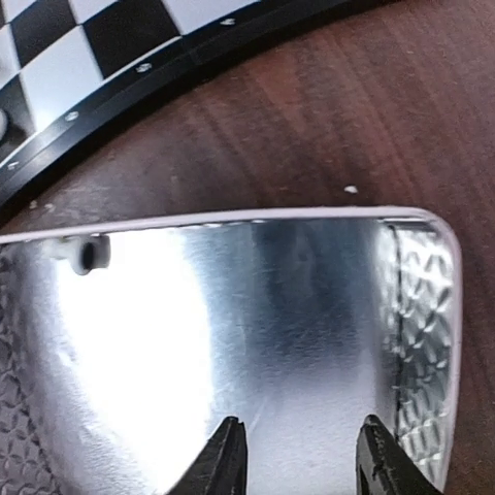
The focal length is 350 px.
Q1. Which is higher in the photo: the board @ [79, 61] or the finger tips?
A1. the board @ [79, 61]

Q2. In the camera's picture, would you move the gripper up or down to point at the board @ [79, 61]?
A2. up

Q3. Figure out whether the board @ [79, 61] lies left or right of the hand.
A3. left

